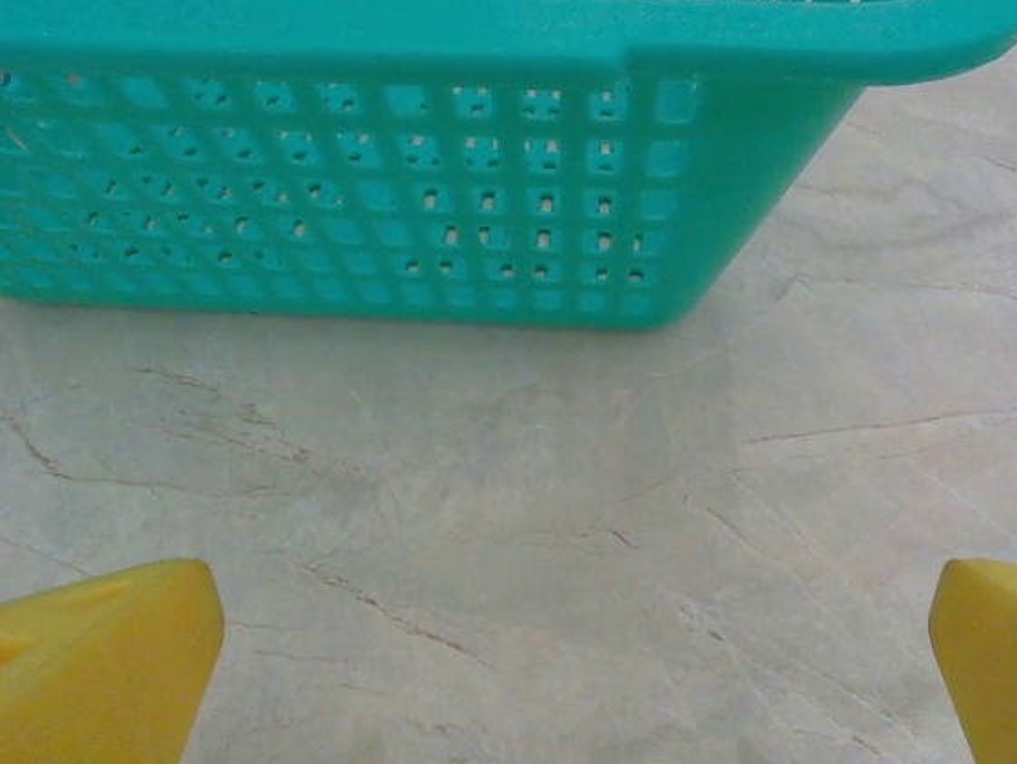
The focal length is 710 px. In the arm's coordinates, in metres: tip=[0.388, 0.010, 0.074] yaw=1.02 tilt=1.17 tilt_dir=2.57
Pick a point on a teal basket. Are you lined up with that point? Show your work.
Teal basket: pixel (454, 166)
Going straight down, the gripper lands at: (562, 708)
Gap right in the picture ≈ -0.021 m
Gap up in the picture ≈ 0.069 m
Picture right, in the arm's axes = (cos(yaw), sin(yaw)) = (cos(1.02), sin(1.02)) = (0.523, 0.852)
Picture up, in the arm's axes = (-sin(yaw), cos(yaw)) = (-0.852, 0.523)
Move = gap right × picture right + gap up × picture up = -0.021 × (0.523, 0.852) + 0.069 × (-0.852, 0.523) = (-0.070, 0.018) m
Goal = tip + move = (0.388, 0.010) + (-0.070, 0.018) = (0.318, 0.028) m
Length of the move = √((-0.070)² + 0.018²) = 0.072 m
Lined up (within 0.02 m)? 0.072 ≥ 0.02, so no
